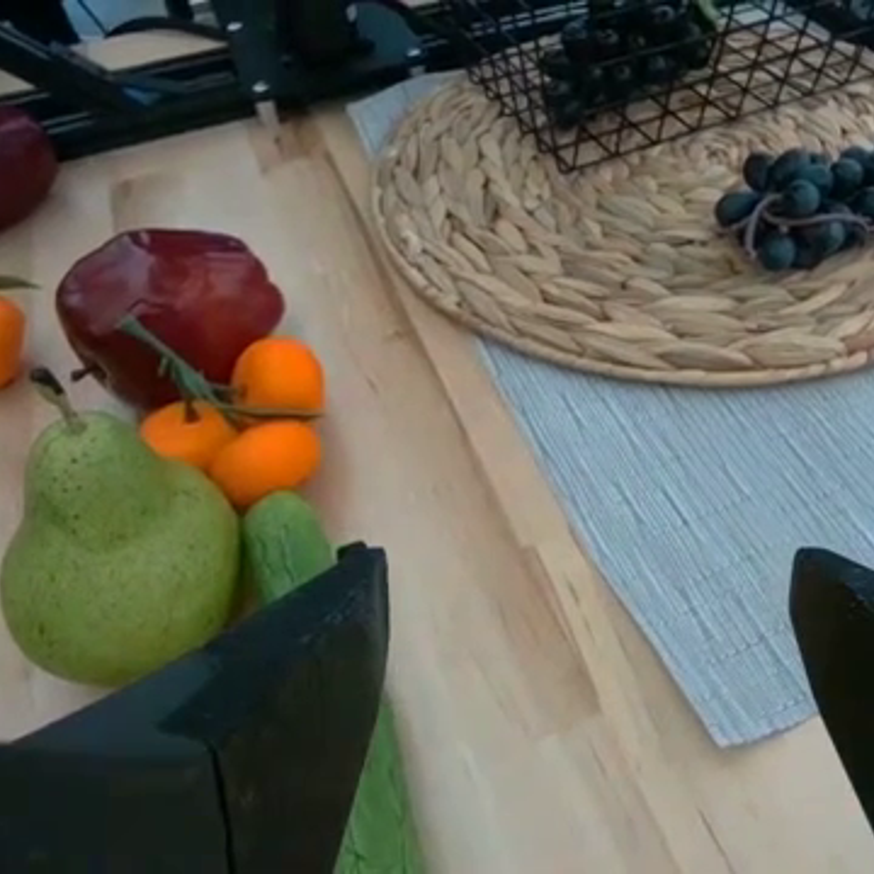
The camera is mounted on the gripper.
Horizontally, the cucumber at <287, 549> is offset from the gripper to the left.
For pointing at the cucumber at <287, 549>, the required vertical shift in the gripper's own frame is down.
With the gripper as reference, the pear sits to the left.
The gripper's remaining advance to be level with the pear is 4.7 in.
